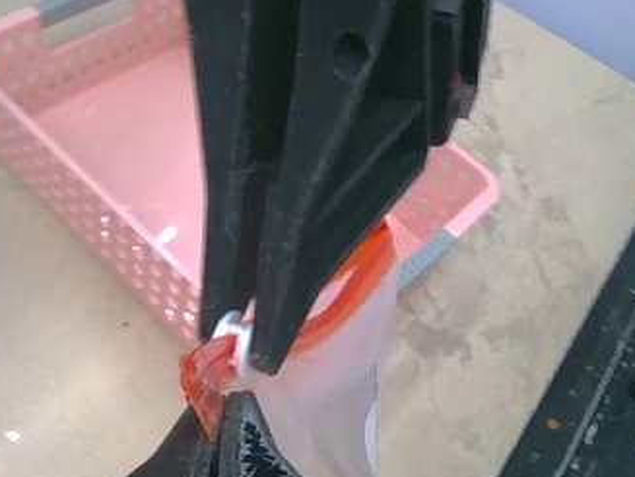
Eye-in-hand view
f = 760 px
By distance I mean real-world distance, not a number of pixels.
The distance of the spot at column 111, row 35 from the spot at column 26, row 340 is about 9.2 in.
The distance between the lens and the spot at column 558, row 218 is 24.0 in.
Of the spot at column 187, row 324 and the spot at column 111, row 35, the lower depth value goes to the spot at column 187, row 324.
